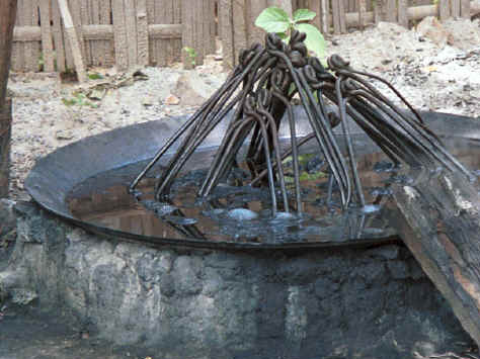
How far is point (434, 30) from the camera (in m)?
7.828
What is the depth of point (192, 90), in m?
6.922
